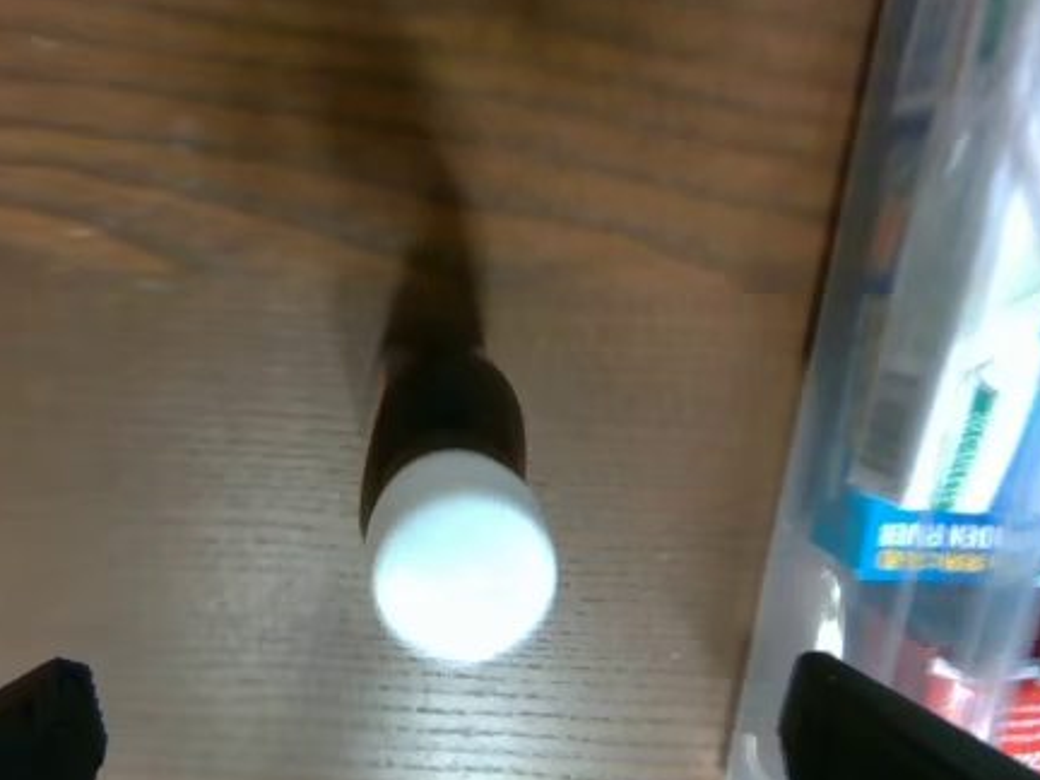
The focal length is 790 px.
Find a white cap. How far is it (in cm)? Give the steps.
Location: (461, 550)
Edges: (446, 450), (476, 660)
Size in the image = sqrt((476 - 446)**2 + (660 - 450)**2) = 212 px
Real size ~ 3.4 cm
Depth = focal length * real size / size in the image = 790 * 3.4 / 212 = 12.7 cm
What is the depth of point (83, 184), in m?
0.21
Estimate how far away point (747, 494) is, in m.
0.24
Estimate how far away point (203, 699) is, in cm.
24.8
